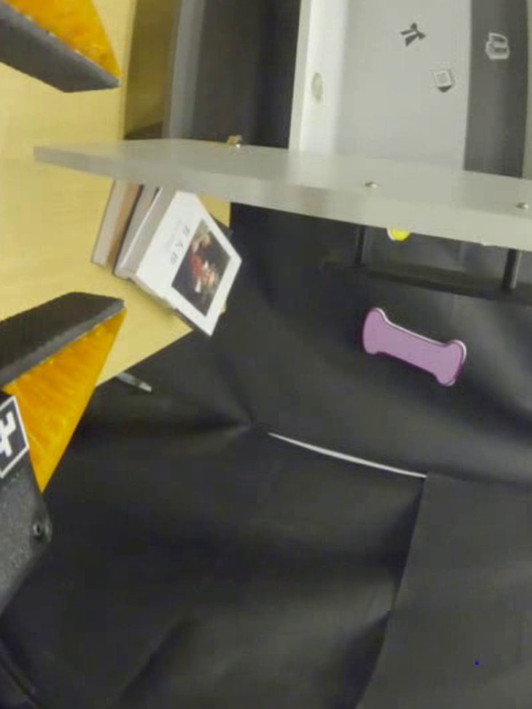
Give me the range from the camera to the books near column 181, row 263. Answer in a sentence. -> The image puts the books near column 181, row 263 at a depth of 0.663 m.
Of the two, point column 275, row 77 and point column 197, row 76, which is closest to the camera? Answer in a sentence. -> In the comparison between point column 275, row 77 and point column 197, row 76, the closer to the camera is point column 197, row 76.
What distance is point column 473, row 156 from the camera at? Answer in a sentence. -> In this image, the depth of point column 473, row 156 is roughly 0.512 m.
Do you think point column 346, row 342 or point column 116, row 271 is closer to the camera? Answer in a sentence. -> Looking at point column 346, row 342 and point column 116, row 271, the camera sits closer to point column 116, row 271.
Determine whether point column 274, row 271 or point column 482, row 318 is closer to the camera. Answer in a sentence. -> Of point column 274, row 271 and point column 482, row 318, nearest the camera position is point column 482, row 318.
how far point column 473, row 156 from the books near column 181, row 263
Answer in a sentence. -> As the crow flies, point column 473, row 156 to the books near column 181, row 263 is 0.538 m.
